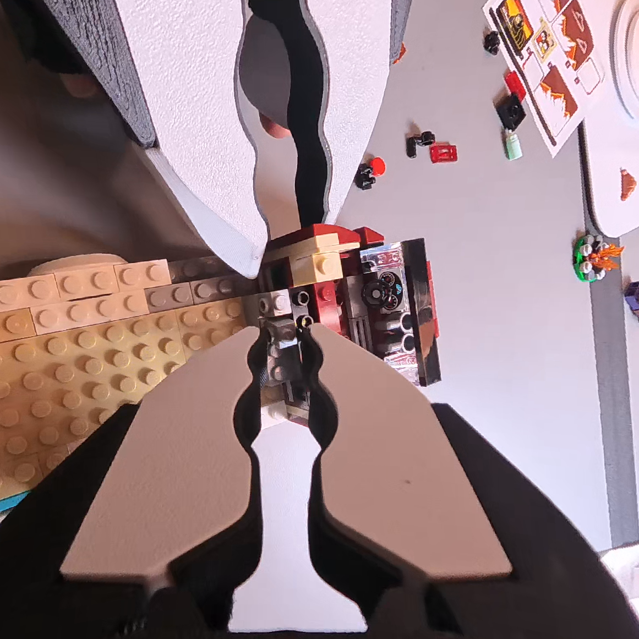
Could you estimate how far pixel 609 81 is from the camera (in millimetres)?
337

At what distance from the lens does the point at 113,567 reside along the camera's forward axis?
0.192 feet

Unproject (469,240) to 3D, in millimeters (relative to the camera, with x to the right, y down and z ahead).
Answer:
(82, -41, 258)

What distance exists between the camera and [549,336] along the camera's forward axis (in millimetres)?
305

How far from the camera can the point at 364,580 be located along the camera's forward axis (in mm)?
67

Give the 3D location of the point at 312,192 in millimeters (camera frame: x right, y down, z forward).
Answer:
(-3, -38, 141)

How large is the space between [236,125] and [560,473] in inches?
12.52

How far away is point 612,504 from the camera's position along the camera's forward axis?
1.181 feet

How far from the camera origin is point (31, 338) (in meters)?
0.118

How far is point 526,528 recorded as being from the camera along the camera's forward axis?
0.069m

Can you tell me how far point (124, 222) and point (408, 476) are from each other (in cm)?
12.7

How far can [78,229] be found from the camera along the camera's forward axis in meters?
0.144

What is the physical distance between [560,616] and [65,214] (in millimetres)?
160

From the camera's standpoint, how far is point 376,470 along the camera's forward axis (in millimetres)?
78

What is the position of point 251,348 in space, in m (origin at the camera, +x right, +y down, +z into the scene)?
(-0.018, 0.008, 0.114)
